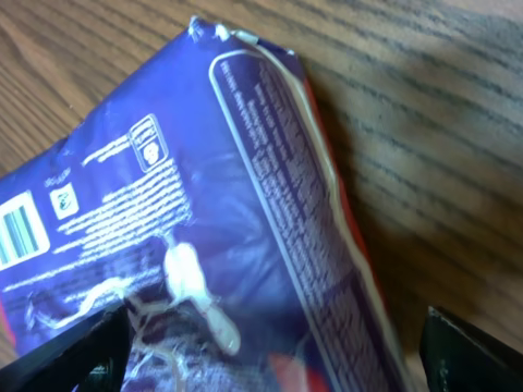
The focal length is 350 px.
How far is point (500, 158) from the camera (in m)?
0.102
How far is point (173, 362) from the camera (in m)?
0.095
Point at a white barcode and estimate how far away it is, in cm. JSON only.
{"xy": [11, 228], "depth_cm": 10.7}
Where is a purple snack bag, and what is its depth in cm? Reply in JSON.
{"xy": [175, 216], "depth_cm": 8.6}
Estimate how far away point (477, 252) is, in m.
0.109
